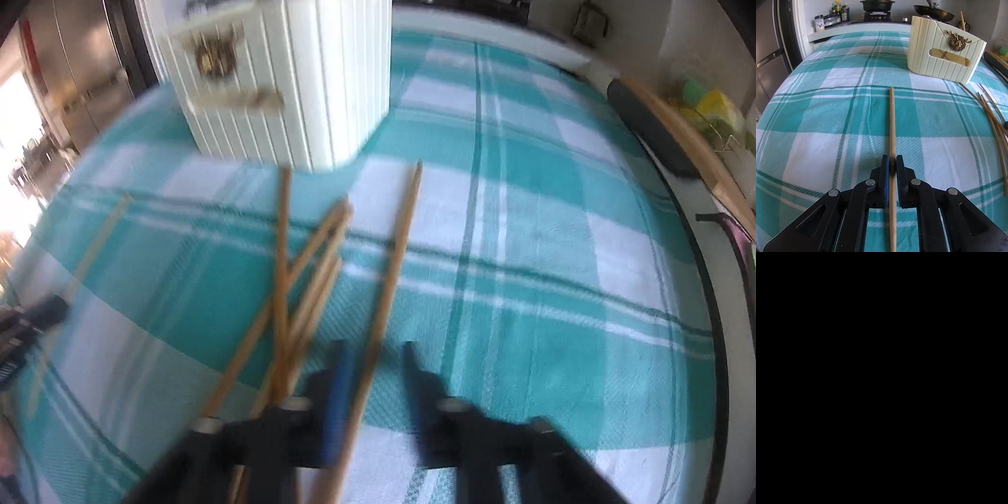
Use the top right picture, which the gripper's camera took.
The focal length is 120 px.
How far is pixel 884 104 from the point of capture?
0.176 m

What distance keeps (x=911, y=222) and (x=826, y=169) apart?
0.353ft

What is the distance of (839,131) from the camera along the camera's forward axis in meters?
0.148

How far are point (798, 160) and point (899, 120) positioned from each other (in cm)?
14.5

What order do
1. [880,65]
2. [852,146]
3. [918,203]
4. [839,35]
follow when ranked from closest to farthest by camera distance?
[918,203] → [852,146] → [880,65] → [839,35]

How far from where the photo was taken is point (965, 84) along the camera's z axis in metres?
0.226

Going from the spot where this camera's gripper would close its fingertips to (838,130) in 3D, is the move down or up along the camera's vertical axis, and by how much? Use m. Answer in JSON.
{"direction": "up", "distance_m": 0.031}

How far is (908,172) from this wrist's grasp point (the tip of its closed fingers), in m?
0.040

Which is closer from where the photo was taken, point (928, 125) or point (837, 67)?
point (928, 125)

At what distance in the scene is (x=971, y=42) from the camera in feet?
0.454

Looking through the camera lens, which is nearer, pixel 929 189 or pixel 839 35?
pixel 929 189

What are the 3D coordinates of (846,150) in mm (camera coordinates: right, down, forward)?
(-42, 28, 134)

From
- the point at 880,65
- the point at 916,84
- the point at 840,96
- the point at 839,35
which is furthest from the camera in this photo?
the point at 839,35

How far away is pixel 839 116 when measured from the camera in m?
0.163

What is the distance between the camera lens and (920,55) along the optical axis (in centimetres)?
19.9

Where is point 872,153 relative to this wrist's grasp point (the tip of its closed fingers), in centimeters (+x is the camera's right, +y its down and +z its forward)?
(-2.0, -0.6, 0.3)

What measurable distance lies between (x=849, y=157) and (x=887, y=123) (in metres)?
0.065

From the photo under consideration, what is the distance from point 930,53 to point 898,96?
4.58 inches

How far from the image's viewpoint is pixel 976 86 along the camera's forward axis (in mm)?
230

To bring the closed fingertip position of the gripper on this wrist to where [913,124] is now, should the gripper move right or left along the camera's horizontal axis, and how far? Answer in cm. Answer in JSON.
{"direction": "right", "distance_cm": 3.2}

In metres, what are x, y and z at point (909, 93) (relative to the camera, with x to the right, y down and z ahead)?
(0.045, -0.055, 0.193)

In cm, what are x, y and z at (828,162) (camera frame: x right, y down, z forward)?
(-6.2, 4.2, 12.4)

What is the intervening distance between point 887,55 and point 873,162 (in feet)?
0.929

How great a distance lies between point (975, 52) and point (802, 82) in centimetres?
38.0

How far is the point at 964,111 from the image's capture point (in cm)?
17.4

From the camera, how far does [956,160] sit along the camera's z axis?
12.4 centimetres

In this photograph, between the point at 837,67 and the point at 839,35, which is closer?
the point at 837,67
